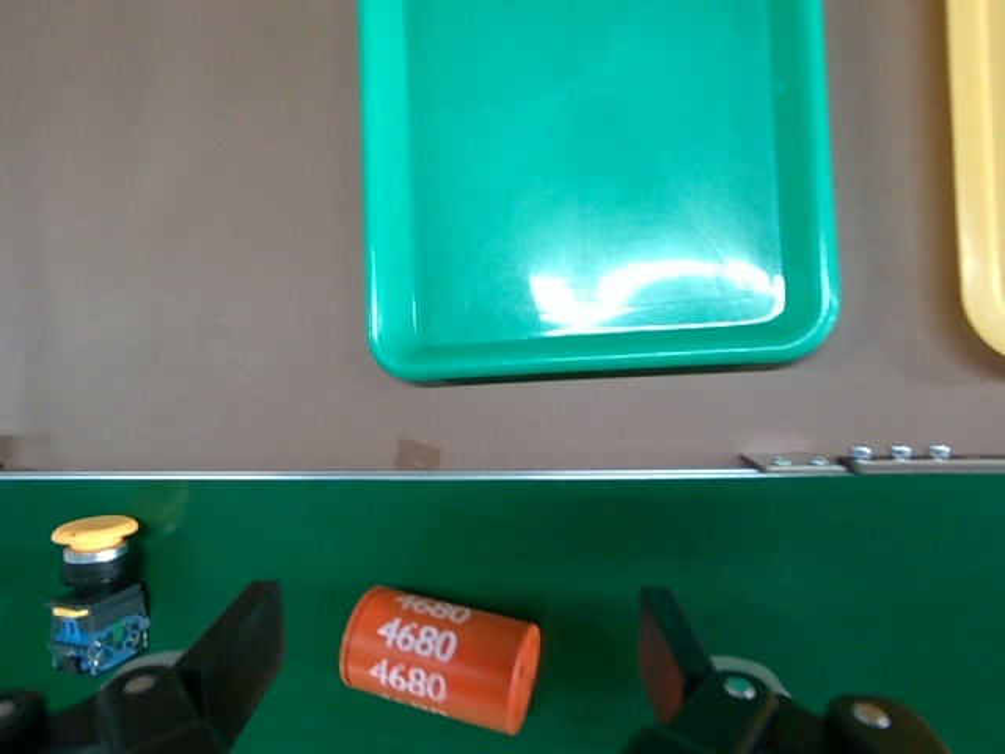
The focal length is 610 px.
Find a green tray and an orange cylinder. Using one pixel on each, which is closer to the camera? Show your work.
Green tray: at (597, 355), depth ≈ 32.2 cm
Orange cylinder: at (443, 657), depth ≈ 25.8 cm
Comparison: 25.8 < 32.2
Answer: orange cylinder
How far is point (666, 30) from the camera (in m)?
0.336
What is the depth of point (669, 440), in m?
0.332
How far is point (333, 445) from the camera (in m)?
0.389
